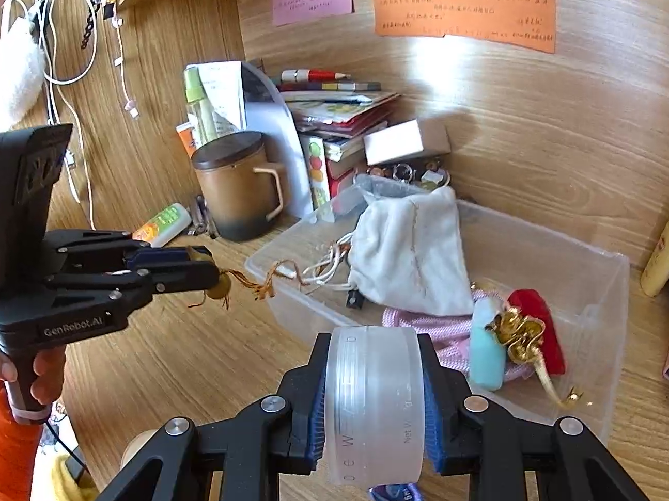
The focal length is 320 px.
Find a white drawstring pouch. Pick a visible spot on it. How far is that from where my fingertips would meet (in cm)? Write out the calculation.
Where the fingertips would meet: pixel (373, 354), depth ≈ 12.9 cm
White drawstring pouch: pixel (405, 259), depth ≈ 23.3 cm
Forward = object depth - fingertip depth = 23.3 - 12.9 = 10.4 cm
Right of the fingertips ≈ 2.5 cm
Down from the fingertips ≈ -4.1 cm
Straight-line distance = √(forward² + right² + down²) = √(10.4² + 2.5² + (-4.1)²) = 11.5 cm
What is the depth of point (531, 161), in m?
0.31
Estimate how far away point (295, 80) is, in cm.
35.8
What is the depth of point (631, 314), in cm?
24.2
